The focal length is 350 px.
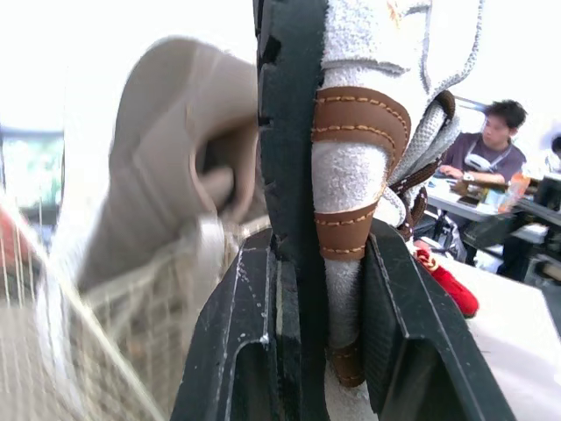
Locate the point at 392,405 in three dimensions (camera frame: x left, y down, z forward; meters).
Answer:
(-0.020, 0.036, 0.062)

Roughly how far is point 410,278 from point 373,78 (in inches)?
1.46

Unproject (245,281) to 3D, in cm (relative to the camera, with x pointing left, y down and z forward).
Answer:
(0.7, 1.4, 6.5)

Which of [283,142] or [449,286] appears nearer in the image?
[283,142]

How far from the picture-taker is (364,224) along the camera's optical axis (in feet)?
0.221

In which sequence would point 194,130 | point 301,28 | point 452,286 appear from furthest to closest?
point 452,286 > point 194,130 > point 301,28

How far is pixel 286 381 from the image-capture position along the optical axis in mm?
65

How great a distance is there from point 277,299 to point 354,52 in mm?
47

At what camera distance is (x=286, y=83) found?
0.062m

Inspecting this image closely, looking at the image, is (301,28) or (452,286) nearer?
(301,28)

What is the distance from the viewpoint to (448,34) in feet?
0.246

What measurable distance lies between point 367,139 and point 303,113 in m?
0.012

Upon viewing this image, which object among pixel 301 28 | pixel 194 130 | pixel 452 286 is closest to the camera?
pixel 301 28

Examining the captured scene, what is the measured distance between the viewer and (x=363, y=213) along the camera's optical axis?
0.066 metres

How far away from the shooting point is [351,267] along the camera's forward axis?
0.226 ft

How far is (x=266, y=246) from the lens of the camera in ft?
0.249

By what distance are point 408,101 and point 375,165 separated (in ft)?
0.047

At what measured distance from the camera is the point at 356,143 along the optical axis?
0.202 feet

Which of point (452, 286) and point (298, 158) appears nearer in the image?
point (298, 158)

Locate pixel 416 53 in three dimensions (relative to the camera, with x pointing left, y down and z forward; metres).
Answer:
(-0.030, -0.034, 0.075)

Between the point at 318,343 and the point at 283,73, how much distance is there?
0.059 metres

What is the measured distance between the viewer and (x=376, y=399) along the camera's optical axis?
0.214 ft
